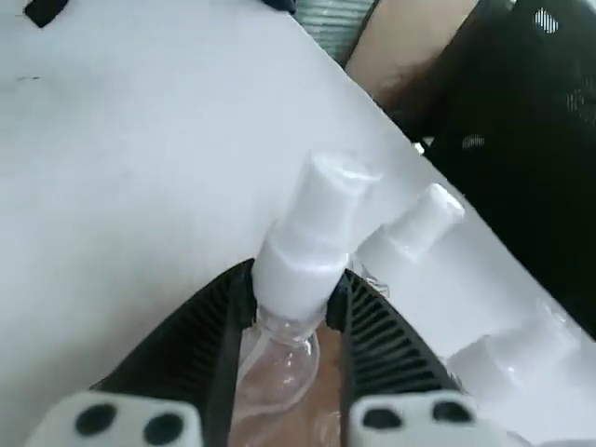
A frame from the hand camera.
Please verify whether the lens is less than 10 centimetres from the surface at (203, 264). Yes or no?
No
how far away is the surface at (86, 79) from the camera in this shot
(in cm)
I'd estimate 34 centimetres.
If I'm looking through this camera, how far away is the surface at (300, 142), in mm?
413 millimetres.
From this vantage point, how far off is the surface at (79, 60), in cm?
The surface at (79, 60) sits about 35 centimetres away.
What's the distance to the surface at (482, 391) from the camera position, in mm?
About 154 millimetres.
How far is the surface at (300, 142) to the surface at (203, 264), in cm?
Close to 18 centimetres.
